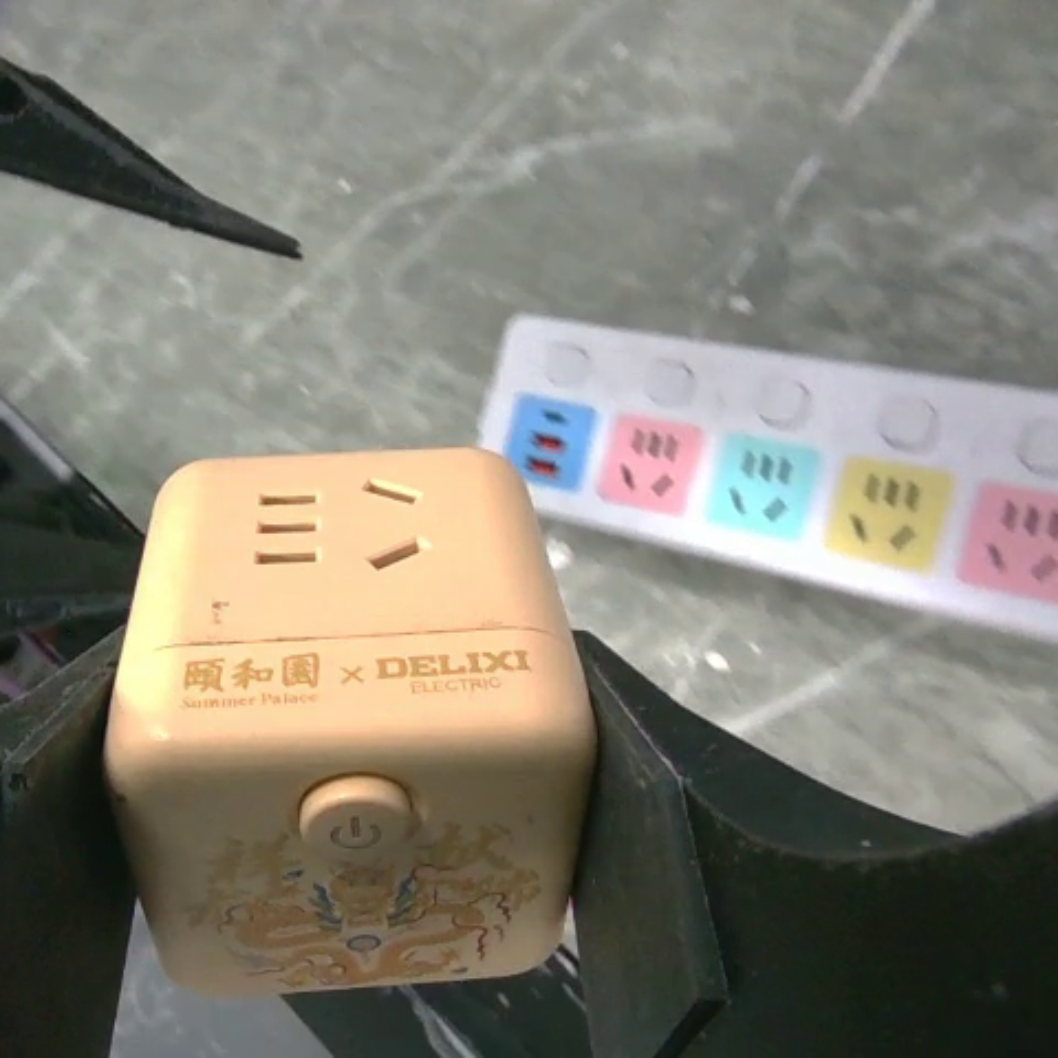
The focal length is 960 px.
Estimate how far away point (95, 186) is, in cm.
20.1
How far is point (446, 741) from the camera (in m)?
0.102
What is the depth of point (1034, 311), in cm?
33.5
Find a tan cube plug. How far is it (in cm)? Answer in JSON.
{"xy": [351, 750], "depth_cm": 10.2}
